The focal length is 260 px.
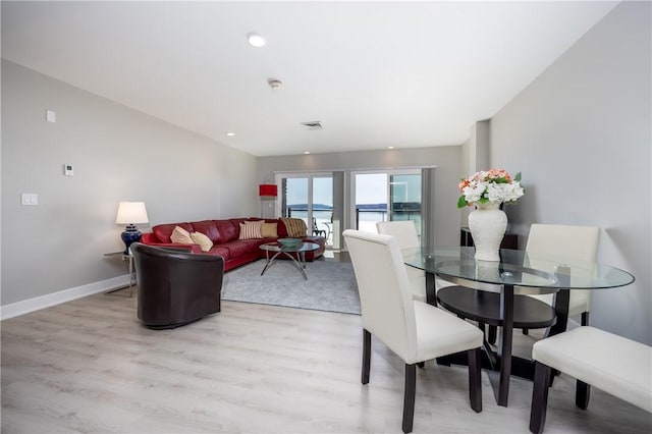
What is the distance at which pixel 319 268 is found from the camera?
4652 mm

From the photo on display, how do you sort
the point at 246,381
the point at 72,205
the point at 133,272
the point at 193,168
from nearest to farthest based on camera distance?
1. the point at 246,381
2. the point at 72,205
3. the point at 133,272
4. the point at 193,168

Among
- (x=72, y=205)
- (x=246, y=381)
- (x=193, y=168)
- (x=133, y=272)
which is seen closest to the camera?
(x=246, y=381)

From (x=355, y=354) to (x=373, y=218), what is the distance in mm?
5090

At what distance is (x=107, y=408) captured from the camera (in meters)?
1.44

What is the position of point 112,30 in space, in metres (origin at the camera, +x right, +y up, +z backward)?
(-1.73, 1.51, -2.11)

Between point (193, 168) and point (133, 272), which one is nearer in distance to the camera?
point (133, 272)

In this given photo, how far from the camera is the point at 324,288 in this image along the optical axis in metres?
3.51

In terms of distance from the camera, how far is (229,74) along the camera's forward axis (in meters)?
2.79

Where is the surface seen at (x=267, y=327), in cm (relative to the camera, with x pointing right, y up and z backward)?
(-54, -102, -240)

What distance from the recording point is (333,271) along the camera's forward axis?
4.45 m

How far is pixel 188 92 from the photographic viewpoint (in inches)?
127

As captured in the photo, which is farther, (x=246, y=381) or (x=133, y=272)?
(x=133, y=272)

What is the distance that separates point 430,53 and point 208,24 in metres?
1.90

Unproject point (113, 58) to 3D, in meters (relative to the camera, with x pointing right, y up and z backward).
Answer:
(-2.05, 1.53, -2.52)

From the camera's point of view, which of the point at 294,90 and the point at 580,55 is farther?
the point at 294,90

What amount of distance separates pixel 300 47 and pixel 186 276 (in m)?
2.30

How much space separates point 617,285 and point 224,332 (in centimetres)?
261

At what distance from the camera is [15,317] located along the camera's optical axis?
2.58 m

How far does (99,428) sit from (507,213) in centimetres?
442

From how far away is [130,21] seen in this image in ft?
6.60

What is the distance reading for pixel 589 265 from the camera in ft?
5.48

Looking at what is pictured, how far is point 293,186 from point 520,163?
519 centimetres
